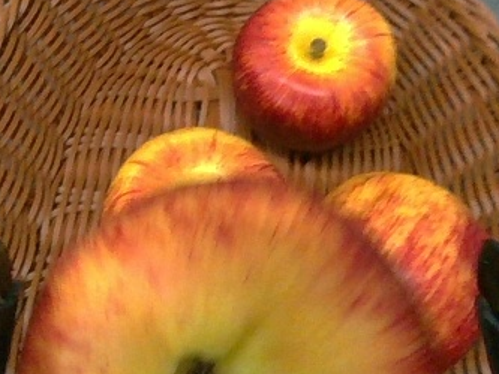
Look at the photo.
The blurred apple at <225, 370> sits 0.082 meters from the camera.
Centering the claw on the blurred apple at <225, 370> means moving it 0.003 meters to the left and 0.001 meters down.
